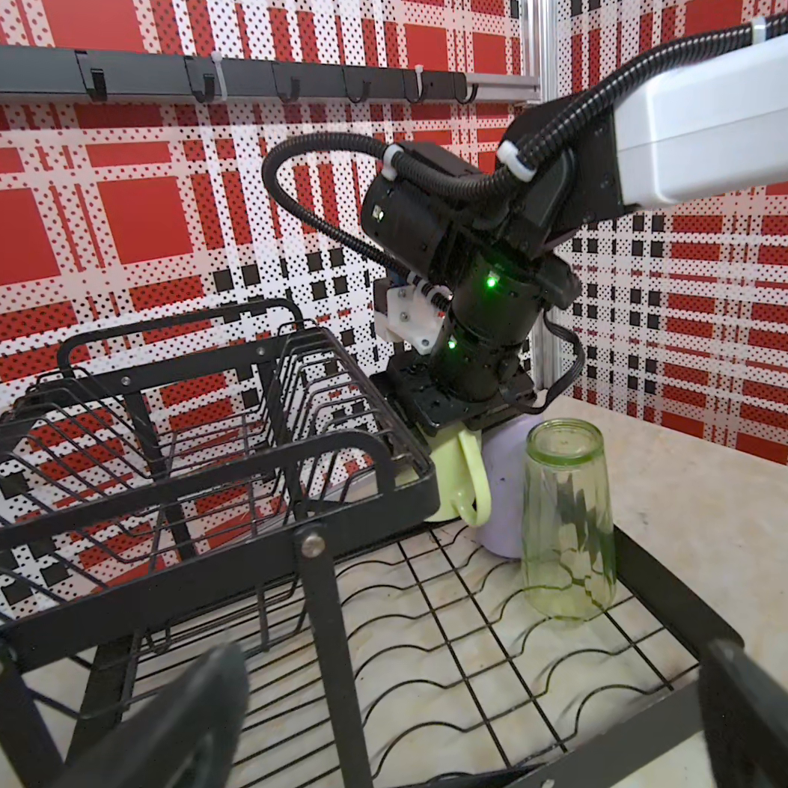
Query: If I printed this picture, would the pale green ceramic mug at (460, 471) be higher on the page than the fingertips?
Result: Yes.
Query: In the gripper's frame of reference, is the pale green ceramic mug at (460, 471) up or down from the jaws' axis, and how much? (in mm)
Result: Down by 148 mm.
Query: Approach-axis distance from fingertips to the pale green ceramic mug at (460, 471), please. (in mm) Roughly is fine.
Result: 265 mm.
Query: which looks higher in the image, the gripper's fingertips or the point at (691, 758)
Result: The gripper's fingertips.
